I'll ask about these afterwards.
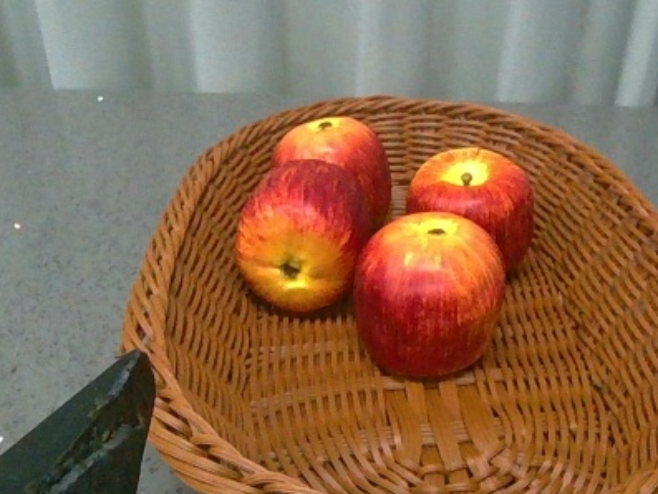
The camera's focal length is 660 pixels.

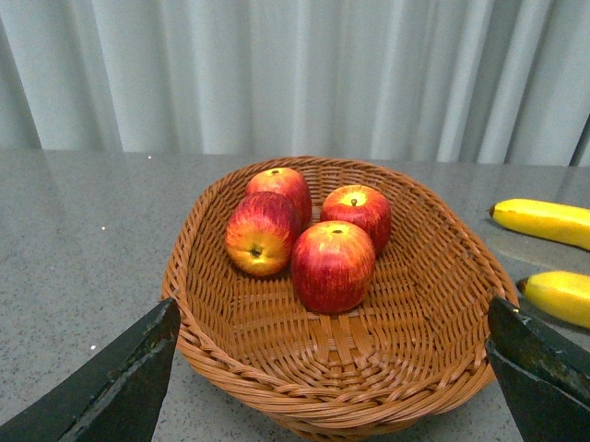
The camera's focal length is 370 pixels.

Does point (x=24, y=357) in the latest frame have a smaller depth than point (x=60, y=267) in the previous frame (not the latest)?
yes
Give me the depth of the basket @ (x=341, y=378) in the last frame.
24.4 cm
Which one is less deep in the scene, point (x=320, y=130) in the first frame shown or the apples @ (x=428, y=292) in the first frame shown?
the apples @ (x=428, y=292) in the first frame shown
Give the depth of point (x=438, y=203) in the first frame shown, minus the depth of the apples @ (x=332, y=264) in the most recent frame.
5.9 cm
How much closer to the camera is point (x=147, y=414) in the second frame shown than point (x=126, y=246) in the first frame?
33.9 cm
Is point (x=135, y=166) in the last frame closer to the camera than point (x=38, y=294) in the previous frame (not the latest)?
no
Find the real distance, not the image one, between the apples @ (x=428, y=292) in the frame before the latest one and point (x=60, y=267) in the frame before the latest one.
23.8 cm
